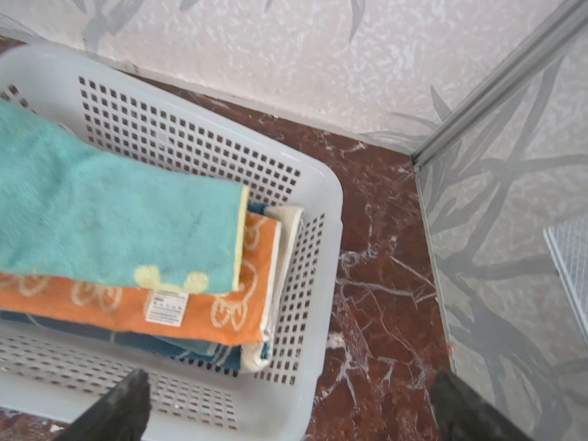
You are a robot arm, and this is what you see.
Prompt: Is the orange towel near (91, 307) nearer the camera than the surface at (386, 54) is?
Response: Yes.

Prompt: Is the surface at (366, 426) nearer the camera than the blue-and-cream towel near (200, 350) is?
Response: No.

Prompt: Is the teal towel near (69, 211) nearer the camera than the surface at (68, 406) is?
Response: No.

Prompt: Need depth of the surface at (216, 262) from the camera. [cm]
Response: 27.9 centimeters.

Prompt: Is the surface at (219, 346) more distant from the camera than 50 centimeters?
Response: No.

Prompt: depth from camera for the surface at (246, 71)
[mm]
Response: 459 millimeters.

